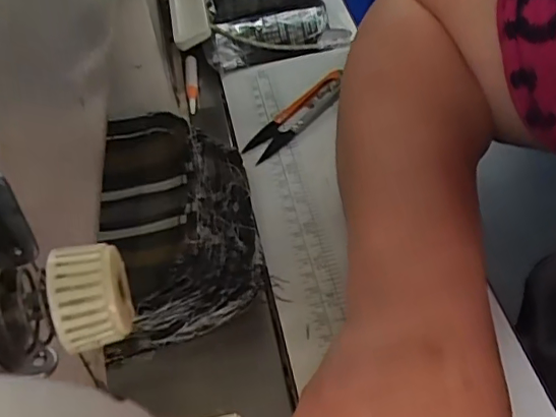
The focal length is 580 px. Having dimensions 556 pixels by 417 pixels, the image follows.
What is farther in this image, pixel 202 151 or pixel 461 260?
pixel 202 151

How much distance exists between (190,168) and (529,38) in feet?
0.608

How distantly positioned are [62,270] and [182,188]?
0.722 ft

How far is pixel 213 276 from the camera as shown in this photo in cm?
27.4

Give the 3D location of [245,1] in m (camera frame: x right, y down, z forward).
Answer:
(-0.024, -0.150, 0.419)

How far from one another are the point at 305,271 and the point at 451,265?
0.356ft

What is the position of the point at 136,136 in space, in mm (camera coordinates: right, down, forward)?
(-78, -40, 324)

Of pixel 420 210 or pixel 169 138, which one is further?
pixel 169 138

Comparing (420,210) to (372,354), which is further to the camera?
(420,210)

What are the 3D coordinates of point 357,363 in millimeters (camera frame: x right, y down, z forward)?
(29, 57, 211)

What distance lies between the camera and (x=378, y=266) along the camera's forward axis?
0.248 meters

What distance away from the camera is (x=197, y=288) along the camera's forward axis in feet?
0.875

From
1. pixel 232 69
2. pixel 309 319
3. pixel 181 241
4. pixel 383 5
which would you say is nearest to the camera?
pixel 181 241

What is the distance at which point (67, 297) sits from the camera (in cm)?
7.8

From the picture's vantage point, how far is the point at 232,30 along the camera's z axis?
0.423 meters

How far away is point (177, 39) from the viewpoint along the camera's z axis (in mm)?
357

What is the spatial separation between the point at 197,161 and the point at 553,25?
0.193 meters

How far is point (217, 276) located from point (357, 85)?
0.138 meters

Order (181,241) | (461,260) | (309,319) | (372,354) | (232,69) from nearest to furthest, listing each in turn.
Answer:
(372,354), (461,260), (181,241), (309,319), (232,69)

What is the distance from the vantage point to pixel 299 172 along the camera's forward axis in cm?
37.5

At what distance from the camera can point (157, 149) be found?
31.7 cm

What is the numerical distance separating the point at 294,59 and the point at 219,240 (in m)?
0.202

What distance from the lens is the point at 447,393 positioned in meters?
0.203
